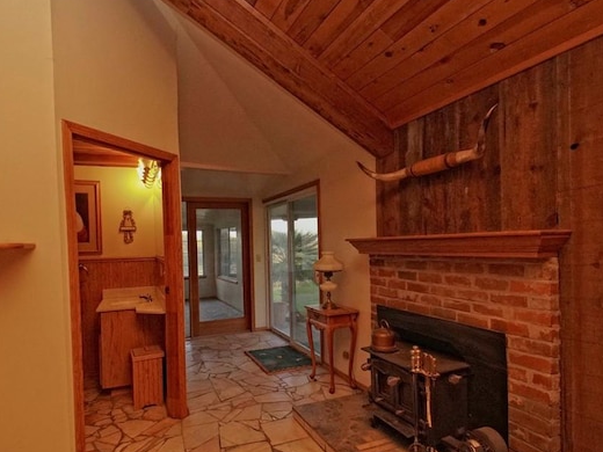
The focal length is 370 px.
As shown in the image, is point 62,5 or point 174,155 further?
point 174,155

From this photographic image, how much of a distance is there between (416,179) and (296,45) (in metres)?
1.23

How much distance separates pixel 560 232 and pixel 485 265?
505 mm

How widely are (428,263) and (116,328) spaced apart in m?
2.89

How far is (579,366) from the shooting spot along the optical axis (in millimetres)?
1670

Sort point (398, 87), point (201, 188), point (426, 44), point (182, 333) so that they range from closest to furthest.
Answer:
point (426, 44) → point (398, 87) → point (182, 333) → point (201, 188)

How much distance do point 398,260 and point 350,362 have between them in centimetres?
120

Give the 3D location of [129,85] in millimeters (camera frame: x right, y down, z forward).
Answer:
(-1195, -983, 2734)

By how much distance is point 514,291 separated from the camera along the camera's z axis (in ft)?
6.29

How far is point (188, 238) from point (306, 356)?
96.5 inches

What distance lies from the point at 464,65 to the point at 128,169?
3.56 metres

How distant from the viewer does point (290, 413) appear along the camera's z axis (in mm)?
3057

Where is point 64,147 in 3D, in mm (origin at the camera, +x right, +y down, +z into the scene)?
(-1327, -439, 2223)

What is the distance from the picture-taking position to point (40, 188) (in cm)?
216

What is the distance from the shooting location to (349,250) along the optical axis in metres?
3.62

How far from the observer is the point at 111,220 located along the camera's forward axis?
4180mm

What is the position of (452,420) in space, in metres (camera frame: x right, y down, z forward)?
(0.90, 1.15, 2.13)

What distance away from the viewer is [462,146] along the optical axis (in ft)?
7.44

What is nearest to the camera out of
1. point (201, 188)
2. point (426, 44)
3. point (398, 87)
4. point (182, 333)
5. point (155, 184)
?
point (426, 44)

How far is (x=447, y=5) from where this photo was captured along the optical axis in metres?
1.77

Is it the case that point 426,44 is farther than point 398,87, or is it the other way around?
point 398,87

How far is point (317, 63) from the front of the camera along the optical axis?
2.60 metres

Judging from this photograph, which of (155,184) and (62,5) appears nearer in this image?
(62,5)
